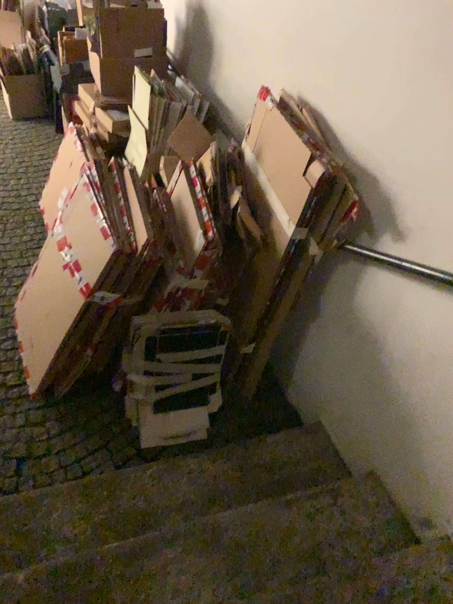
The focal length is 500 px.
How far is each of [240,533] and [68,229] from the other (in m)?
1.31

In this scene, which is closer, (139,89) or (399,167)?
(399,167)

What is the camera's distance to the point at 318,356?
2.04 m

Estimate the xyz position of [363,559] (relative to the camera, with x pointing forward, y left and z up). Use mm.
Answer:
(1569, -431, -824)

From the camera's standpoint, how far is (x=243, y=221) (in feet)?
6.55

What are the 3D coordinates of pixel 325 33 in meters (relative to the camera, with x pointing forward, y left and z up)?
(1.71, -0.34, 0.90)

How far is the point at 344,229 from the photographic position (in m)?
1.73

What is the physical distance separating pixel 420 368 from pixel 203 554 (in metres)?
0.88

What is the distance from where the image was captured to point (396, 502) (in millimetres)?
1712

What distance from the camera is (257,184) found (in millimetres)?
1981

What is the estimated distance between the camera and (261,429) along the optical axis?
2.25 meters

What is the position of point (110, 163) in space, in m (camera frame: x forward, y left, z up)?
(2.19, 0.50, 0.58)

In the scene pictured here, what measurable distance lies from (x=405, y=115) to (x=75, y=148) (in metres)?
1.80

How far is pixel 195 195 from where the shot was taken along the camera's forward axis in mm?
2025

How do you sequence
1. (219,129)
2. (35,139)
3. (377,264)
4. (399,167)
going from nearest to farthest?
(399,167)
(377,264)
(219,129)
(35,139)

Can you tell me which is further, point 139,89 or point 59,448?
point 139,89

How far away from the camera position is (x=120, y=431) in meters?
2.15

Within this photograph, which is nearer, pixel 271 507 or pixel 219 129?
pixel 271 507

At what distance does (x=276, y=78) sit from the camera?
205cm

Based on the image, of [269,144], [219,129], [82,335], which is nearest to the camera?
[269,144]

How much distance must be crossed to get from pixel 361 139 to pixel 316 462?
4.09 ft

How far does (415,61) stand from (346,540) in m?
1.48

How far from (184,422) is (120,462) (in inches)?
12.3
